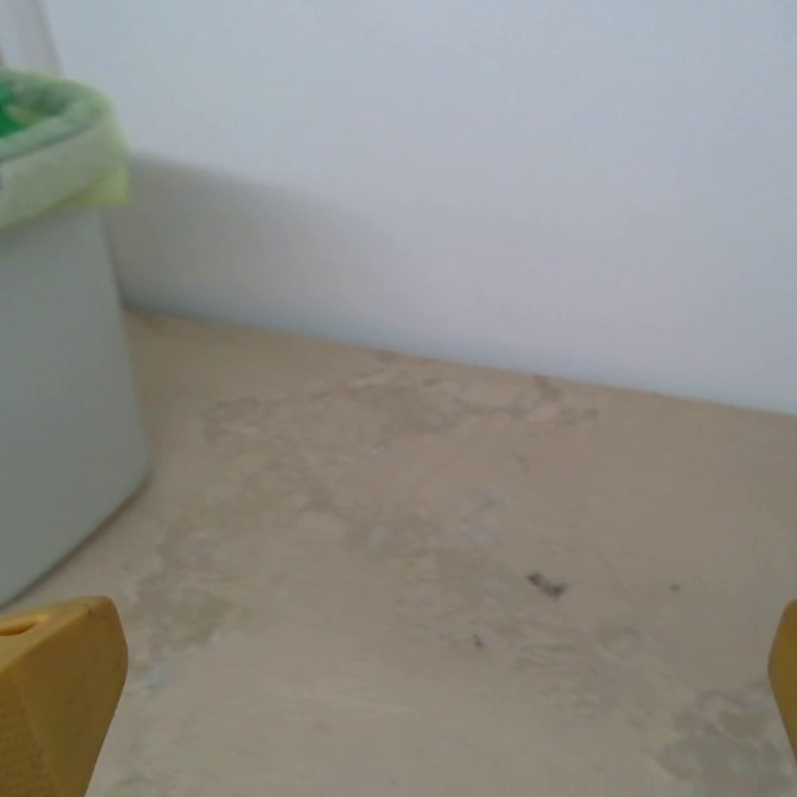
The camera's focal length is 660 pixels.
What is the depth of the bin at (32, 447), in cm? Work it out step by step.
Physical size ≈ 32.8 cm
Edges: (32, 78), (32, 580)
Apparent size = 580 - 78 = 502 px
Distance = focal length · physical size / apparent size = 660 · 32.8 / 502 = 43.1 cm
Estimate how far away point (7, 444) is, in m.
0.388
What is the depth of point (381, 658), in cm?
44.5
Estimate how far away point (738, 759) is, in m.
0.407
